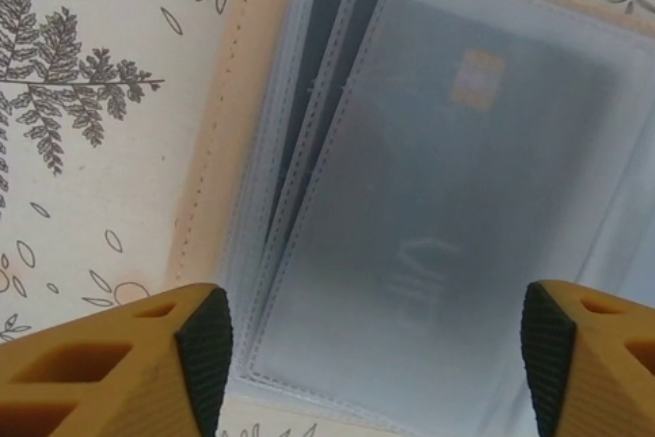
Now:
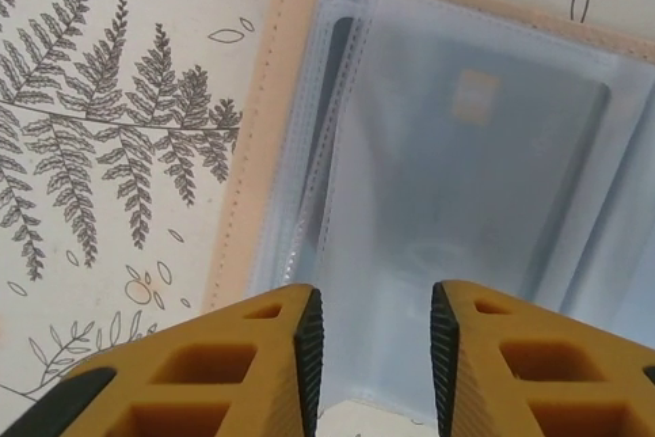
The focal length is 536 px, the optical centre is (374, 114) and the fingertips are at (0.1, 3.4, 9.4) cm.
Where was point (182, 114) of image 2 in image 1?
[46, 66]
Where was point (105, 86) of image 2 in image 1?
out of view
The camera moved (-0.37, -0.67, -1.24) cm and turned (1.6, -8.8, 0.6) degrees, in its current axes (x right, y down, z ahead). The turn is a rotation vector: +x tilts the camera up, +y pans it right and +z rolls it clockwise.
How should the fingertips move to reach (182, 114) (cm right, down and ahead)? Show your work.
In image 1: (46, 66)
Lens distortion: small
Corrected for the turn = (46, 66) rotated by (-1.6, 8.8, -0.6) degrees = (150, 87)
Disparity in x = 150 - 182 = -32 px
Pixels from centre = 150 - 374 = -224 px
Depth = (focal length * move right - pixels from centre * move ahead) / disparity = (536 * (-0.37) - (-224) * (-1.24)) / (-32) = (-198.32 - 277.76) / (-32) = -476.08 / (-32) = 14.9 cm
Right of the camera = (x - centre x) * depth / focal length = (182 - 374) * 14.9 / 536 = -5.3 cm
Down from the camera = (y - centre y) * depth / focal length = (114 - 114) * 14.9 / 536 = 0.0 cm
Offset = (right, down, depth) - fingertips = (-5.3, 0.0, 14.9) - (0.1, 3.4, 9.4) = (-5.4, -3.4, 5.5) cm
Would the fingertips close on that exact spot? no
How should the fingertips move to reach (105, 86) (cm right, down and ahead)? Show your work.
In image 1: out of view, so can't triangulate
Estimated depth ≈ 14.3 cm
Right of the camera = (x - centre x) * depth / focal length = (105 - 374) * 14.3 / 536 = -7.2 cm
Down from the camera = (y - centre y) * depth / focal length = (86 - 114) * 14.3 / 536 = -0.7 cm
Offset = (right, down, depth) - fingertips = (-7.2, -0.7, 14.3) - (0.1, 3.4, 9.4) = (-7.3, -4.1, 4.9) cm
Would the fingertips close on that exact spot? no
